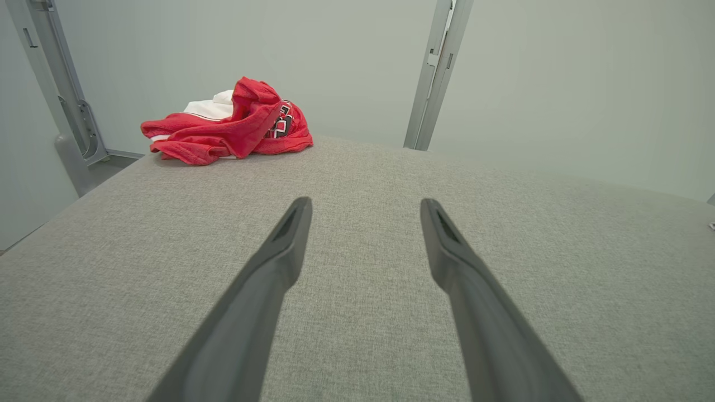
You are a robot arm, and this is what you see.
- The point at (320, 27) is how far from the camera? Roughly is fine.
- 65 centimetres.
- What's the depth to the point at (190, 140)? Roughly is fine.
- 34 centimetres.
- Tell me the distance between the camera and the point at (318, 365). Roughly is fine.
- 17 centimetres.
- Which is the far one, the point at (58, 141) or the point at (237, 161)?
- The point at (58, 141).
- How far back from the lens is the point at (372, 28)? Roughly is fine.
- 65 centimetres.
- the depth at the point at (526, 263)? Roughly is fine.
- 26 centimetres.
